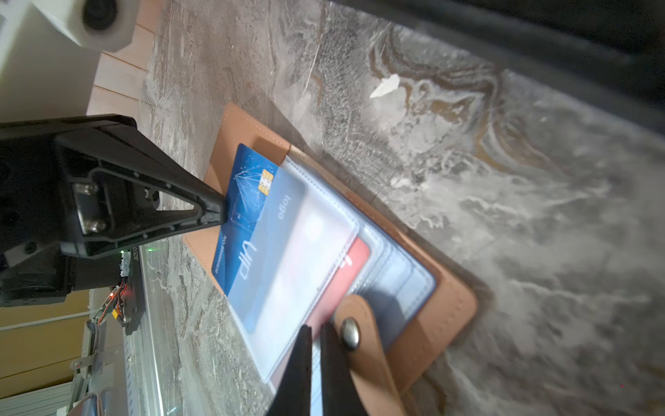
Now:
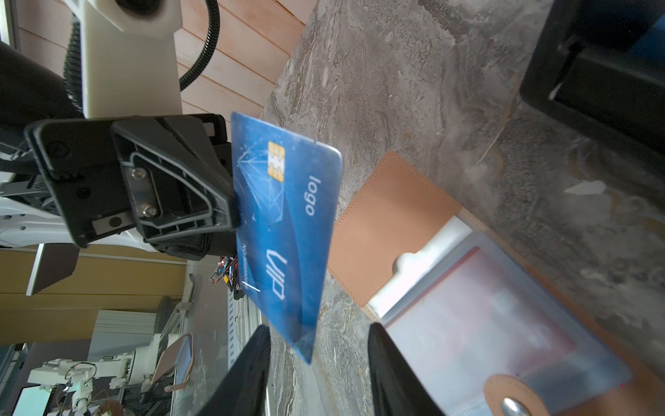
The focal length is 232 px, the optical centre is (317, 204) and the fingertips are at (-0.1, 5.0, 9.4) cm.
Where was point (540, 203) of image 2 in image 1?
[354, 118]
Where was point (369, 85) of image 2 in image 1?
[216, 41]
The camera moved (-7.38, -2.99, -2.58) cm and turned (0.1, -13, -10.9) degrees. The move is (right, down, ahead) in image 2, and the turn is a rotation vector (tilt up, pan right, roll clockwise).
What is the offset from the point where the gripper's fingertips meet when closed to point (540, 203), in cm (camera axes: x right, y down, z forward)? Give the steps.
Same point in image 1: (354, 118)
Lens distortion: small
Corrected for the turn = (354, 118) rotated by (-0.1, 13, 10.9) degrees = (428, 127)
Shift in x = 428 - 540 = -112 px
Pixels from centre = 428 - 317 = 111 px
Depth = (focal length · move right - pixels from centre · move ahead) / shift = (232 · (-7.38) - 111 · (-2.58)) / (-112) = (-1712.16 - (-286.38)) / (-112) = -1425.78 / (-112) = 12.7 cm
Right of the camera = (x - centre x) · depth / focal length = (540 - 317) · 12.7 / 232 = 12.2 cm
Down from the camera = (y - centre y) · depth / focal length = (203 - 204) · 12.7 / 232 = -0.1 cm
From the fingertips = (right, down, depth) - fingertips = (12.2, -0.1, 12.7) - (-0.1, 5.0, 9.4) = (12.3, -5.1, 3.3) cm
Between the fingers? no
